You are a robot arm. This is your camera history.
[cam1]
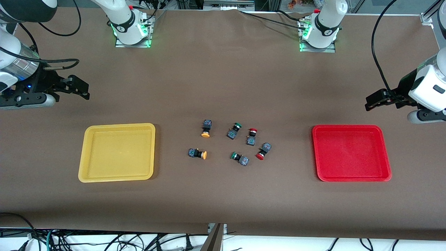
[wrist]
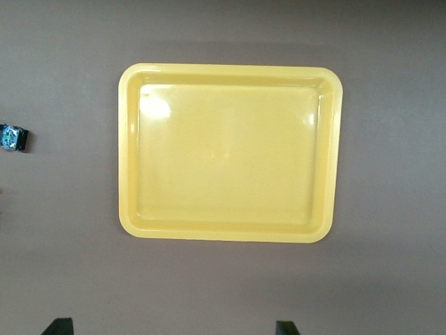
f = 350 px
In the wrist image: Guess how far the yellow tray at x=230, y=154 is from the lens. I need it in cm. Around 55.0 cm
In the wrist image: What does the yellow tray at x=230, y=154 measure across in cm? Around 33.6 cm
